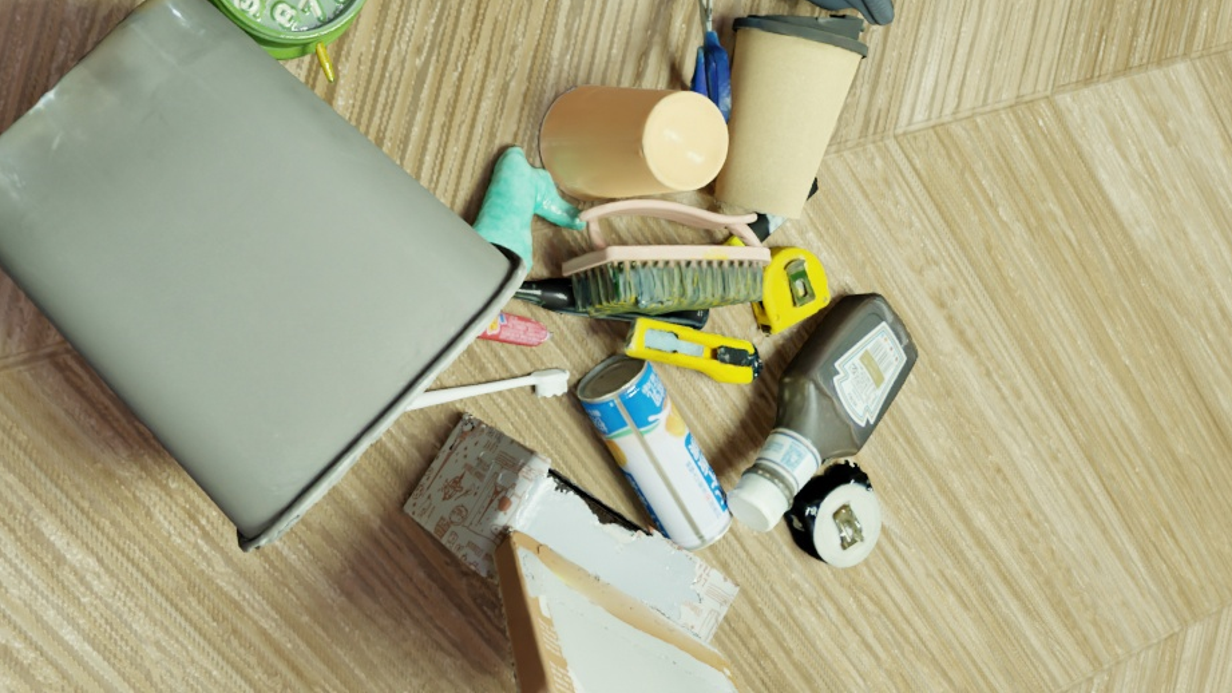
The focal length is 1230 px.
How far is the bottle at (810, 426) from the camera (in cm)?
86.4
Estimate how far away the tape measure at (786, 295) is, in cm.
88.3
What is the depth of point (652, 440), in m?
0.80
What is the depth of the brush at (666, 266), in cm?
80.6
